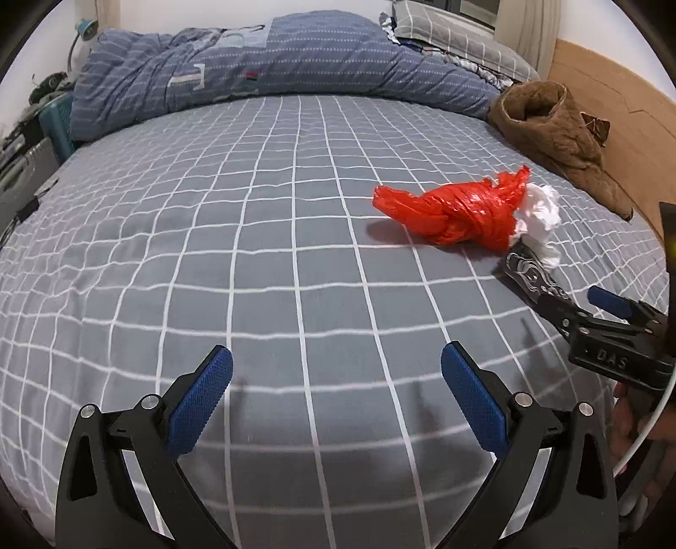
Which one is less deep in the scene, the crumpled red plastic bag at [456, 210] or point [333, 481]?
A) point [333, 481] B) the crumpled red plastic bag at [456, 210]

A)

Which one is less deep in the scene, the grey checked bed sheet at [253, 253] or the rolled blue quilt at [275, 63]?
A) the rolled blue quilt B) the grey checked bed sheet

B)

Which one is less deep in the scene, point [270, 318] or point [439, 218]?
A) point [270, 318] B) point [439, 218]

A)

